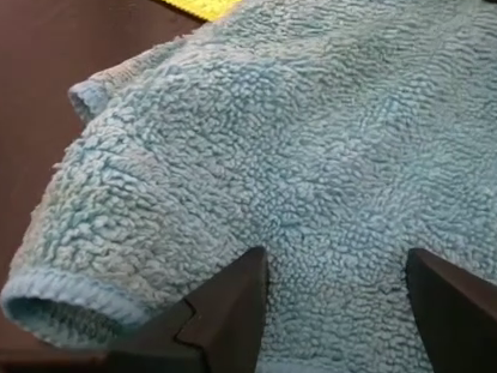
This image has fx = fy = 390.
Is the turquoise towel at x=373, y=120 found on the right side of the jaws from the camera's view? Reply YES or NO. -> YES
Give the up/down error between the gripper's forward axis and the turquoise towel, measured in the wrist camera view. -> Up 37 millimetres
